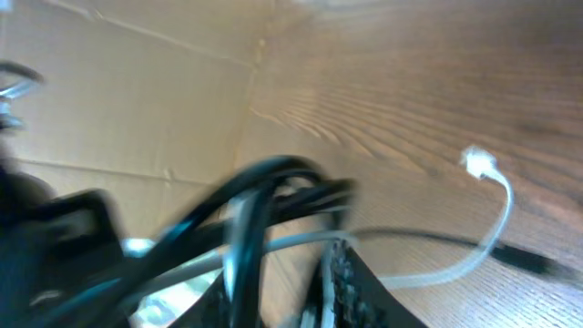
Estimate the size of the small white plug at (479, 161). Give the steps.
Real size ≈ 2.8 cm
Edges: (468, 147), (487, 172)
Size in the image = sqrt((487 - 468)^2 + (172 - 147)^2) = 31 px
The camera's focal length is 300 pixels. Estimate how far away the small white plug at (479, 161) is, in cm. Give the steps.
Depth = focal length * real size / size in the image = 300 * 2.8 / 31 = 27.1 cm
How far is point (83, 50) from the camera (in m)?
0.708
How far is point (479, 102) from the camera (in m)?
0.274
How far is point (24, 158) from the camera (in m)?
0.723
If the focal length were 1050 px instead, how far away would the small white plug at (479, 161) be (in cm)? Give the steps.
Depth = focal length * real size / size in the image = 1050 * 2.8 / 31 = 94.8 cm
